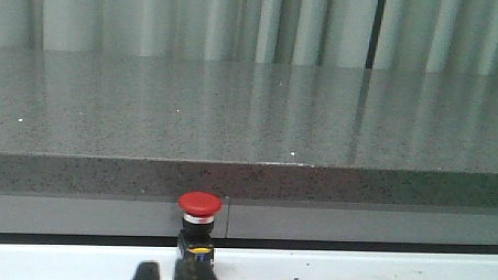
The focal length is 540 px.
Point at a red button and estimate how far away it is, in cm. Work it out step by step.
Location: (198, 204)
Endpoints: (180, 204), (222, 204)
Span in pixels = 222 - 180 = 42 px
True span ≈ 3.7 cm
Distance from the camera = focal length × true span / span in pixels = 540 × 3.7 / 42 = 47.6 cm
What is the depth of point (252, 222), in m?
0.564
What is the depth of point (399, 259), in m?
0.567
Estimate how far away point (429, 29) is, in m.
1.009
